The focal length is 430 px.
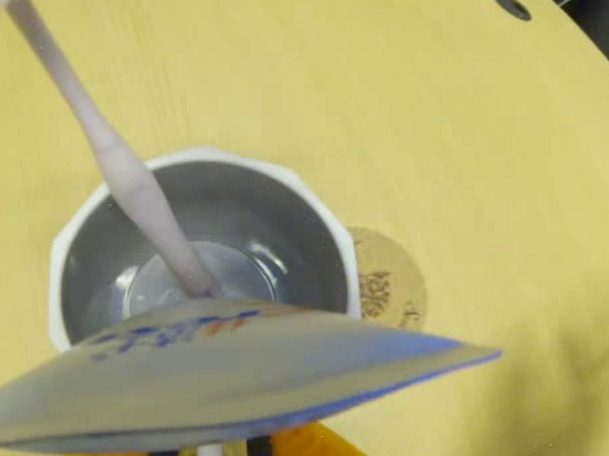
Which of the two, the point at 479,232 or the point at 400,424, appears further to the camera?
the point at 479,232

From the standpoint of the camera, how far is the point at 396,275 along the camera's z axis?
0.223 metres

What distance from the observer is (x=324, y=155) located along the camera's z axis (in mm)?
239

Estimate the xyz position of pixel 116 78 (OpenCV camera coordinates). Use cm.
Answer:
(-11.5, -10.9, 23.1)

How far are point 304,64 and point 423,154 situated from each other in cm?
10.3

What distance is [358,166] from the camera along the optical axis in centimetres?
24.1

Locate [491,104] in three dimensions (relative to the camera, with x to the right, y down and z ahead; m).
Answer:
(0.149, -0.103, 0.289)

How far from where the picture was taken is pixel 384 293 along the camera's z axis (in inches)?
8.60

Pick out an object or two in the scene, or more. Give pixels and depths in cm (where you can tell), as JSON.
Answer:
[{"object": "round cork coaster", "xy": [390, 277], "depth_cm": 22.2}, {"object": "toothpaste tube", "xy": [198, 383]}, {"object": "pale purple toothbrush", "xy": [92, 118]}, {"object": "white cup", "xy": [277, 232]}]

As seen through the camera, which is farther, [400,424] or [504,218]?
[504,218]

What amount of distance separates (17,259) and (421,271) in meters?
0.218

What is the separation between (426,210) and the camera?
0.789 feet

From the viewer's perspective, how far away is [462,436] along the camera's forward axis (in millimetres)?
201

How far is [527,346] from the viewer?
0.227 m

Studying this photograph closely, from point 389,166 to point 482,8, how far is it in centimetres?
26.4

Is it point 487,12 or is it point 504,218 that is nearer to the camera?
point 504,218

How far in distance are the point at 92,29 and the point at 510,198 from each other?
32.1 centimetres

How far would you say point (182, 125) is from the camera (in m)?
0.229
